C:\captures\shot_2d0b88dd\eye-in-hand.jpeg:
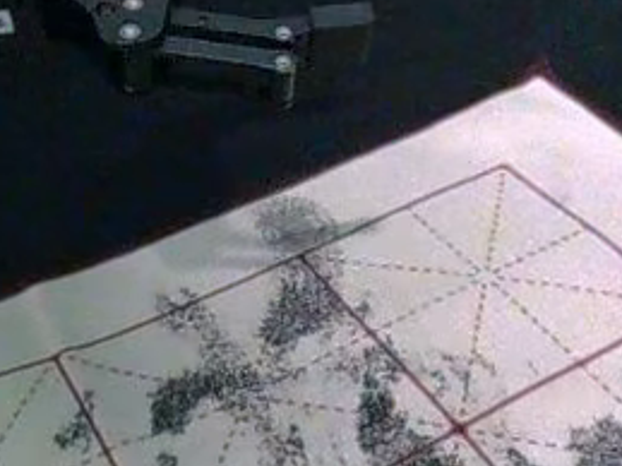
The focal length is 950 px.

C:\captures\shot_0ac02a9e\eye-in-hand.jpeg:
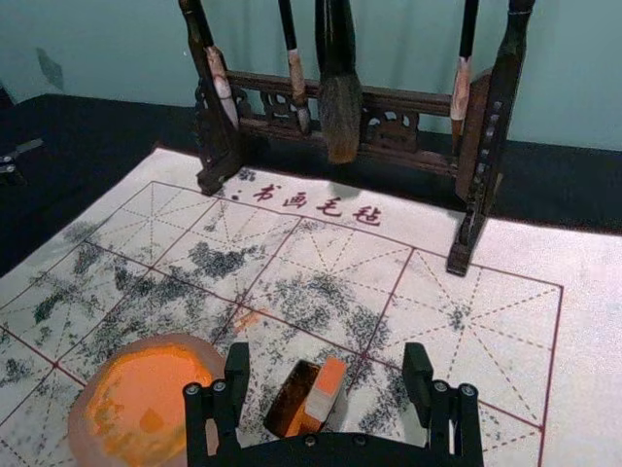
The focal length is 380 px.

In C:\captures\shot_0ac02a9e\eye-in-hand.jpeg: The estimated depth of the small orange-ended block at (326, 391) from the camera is 15.6 centimeters.
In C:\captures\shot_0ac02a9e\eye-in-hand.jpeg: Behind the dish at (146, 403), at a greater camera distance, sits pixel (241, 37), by 21.2 centimeters.
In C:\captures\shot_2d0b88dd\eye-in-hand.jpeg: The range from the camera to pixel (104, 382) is 31.6 centimeters.
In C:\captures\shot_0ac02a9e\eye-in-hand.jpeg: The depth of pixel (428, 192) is 33.5 centimeters.
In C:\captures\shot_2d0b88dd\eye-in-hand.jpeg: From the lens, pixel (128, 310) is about 34.2 centimeters away.
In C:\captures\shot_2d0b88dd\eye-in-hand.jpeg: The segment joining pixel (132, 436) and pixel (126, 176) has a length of 14.2 centimeters.
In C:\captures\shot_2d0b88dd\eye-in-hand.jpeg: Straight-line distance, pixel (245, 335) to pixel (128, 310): 4.6 centimeters.
